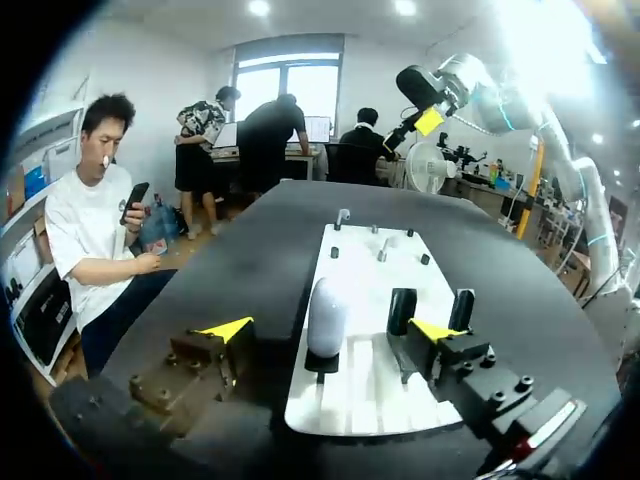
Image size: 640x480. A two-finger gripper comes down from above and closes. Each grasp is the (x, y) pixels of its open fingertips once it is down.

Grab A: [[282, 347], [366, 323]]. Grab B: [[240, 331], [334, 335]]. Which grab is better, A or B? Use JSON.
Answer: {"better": "A", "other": "finger_hits_object"}

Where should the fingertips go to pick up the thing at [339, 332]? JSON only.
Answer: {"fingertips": [[291, 332], [362, 337]]}

